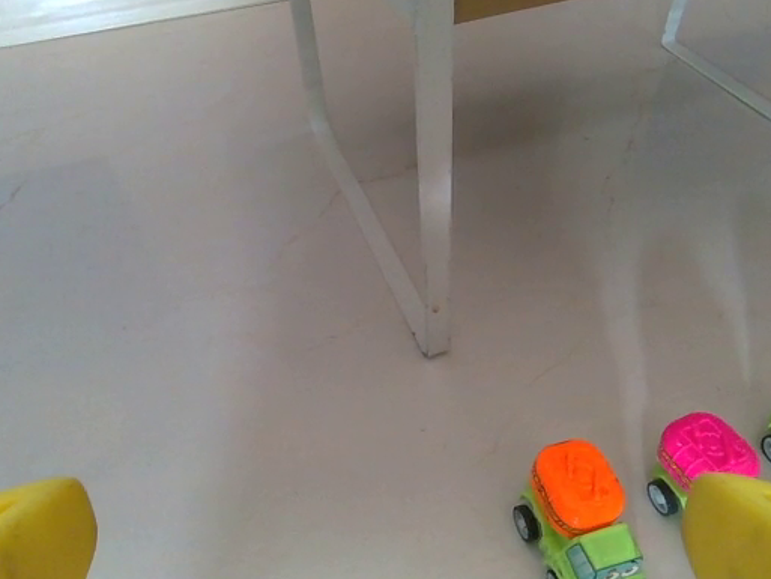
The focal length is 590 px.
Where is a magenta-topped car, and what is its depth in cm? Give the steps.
Pixel: (701, 444)
Opposite edges: (652, 476), (741, 436)
Size in the image = sqrt((741 - 652)^2 + (476 - 436)^2) = 98 px
Actual size ≈ 3.5 cm
Depth = focal length * actual size / size in the image = 590 * 3.5 / 98 = 21.1 cm
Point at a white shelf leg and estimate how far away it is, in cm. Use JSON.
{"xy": [755, 100], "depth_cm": 40.0}
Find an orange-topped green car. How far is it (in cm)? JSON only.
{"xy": [571, 506], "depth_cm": 18.9}
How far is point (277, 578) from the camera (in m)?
0.212
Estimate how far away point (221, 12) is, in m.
0.544
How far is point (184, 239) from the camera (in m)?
0.336
